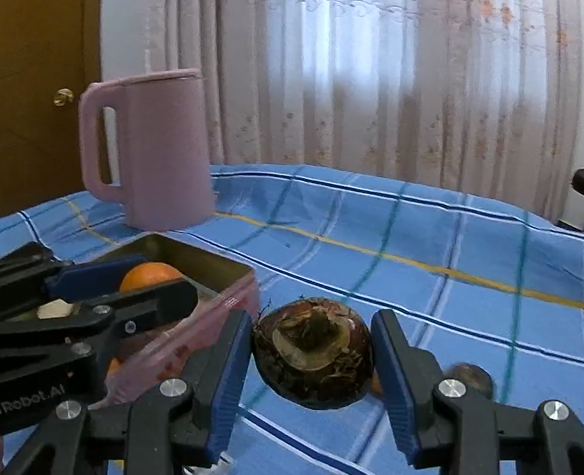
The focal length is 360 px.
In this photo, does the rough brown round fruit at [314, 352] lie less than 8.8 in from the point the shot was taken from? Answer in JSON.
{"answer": true}
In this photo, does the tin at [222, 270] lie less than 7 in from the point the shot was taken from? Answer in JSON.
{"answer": false}
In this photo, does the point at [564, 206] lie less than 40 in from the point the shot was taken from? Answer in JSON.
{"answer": false}
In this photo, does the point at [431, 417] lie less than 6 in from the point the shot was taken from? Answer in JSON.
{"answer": true}
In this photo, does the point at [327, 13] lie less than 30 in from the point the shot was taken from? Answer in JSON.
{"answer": false}
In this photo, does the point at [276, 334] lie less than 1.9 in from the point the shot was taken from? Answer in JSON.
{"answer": false}
